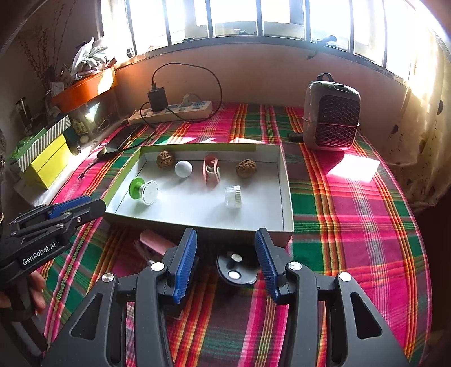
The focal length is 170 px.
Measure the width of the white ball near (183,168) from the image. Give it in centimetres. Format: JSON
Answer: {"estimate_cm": 2.6}
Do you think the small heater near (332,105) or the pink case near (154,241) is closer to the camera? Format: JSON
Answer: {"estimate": "pink case"}
